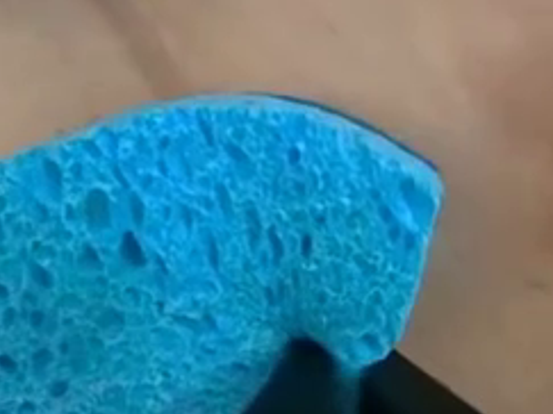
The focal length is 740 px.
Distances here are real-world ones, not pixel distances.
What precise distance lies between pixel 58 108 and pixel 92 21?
0.014 m

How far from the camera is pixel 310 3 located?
0.315 feet

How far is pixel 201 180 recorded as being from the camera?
93 mm

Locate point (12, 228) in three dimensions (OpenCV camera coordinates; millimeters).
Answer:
(-35, 3, 98)

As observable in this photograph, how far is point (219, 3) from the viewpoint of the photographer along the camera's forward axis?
101 mm

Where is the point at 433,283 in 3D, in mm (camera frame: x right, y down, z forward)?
(20, 10, 95)

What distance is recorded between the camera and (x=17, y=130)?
11.7cm

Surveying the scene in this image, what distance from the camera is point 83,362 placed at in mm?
99

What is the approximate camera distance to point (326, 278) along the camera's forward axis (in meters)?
0.091

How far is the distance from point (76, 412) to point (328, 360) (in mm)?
36

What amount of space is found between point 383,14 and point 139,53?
0.117 feet

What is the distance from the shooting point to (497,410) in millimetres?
94

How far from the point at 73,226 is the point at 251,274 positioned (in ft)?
0.080

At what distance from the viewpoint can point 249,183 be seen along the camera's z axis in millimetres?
92

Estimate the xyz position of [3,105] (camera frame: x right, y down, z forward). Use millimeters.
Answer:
(-43, -16, 117)

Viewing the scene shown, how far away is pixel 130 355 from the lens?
9.8cm

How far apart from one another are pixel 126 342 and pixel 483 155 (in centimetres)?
5.2

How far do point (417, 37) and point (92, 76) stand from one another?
48mm
